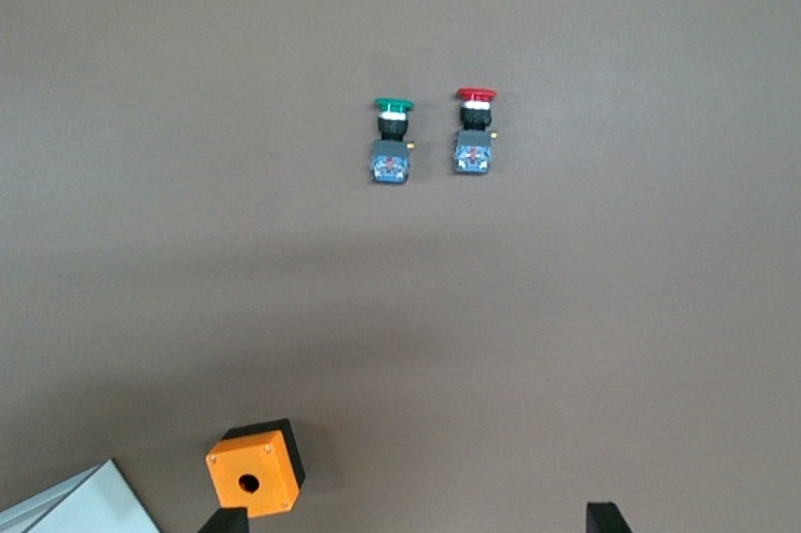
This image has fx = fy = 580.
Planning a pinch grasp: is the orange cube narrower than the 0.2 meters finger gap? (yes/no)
yes

